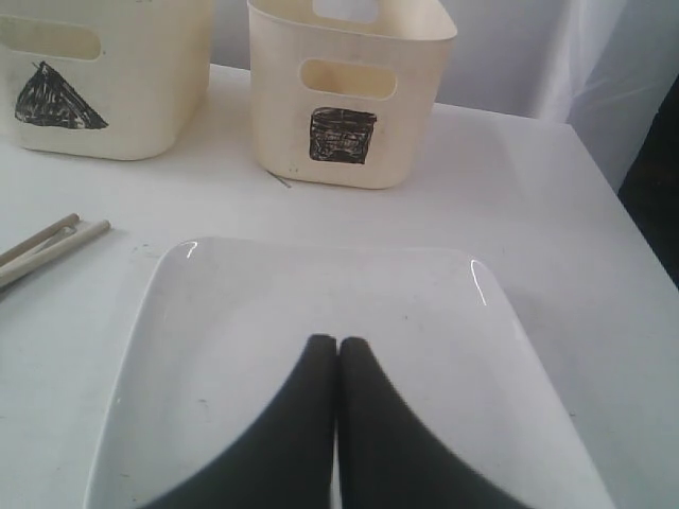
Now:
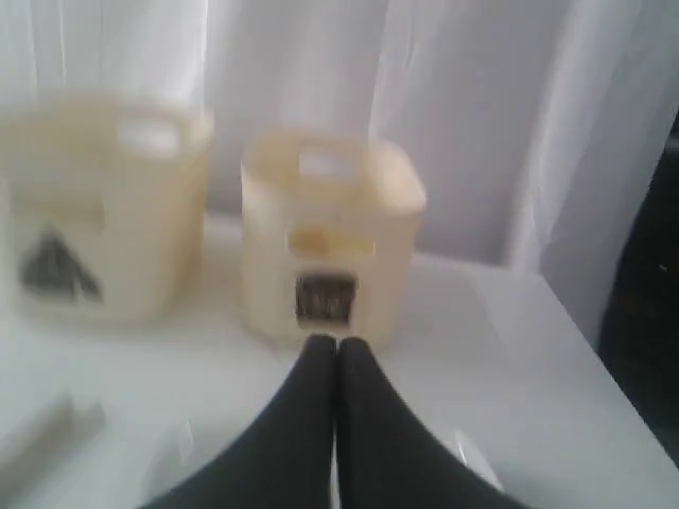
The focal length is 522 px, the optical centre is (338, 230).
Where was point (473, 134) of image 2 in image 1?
out of view
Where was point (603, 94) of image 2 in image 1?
out of view
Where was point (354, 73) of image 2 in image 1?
out of view
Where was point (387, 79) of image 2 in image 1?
out of view
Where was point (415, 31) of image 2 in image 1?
out of view
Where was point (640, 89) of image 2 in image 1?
out of view
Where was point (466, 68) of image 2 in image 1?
out of view
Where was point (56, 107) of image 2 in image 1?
out of view
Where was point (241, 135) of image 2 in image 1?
out of view
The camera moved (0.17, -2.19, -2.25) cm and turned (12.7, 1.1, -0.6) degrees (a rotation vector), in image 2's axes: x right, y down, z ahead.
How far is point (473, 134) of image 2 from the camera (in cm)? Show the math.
Match in image 1: out of view, so can't triangulate
Estimated depth ≈ 73.4 cm
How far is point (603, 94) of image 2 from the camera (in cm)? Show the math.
Match in image 1: out of view, so can't triangulate
Estimated depth ≈ 66.1 cm
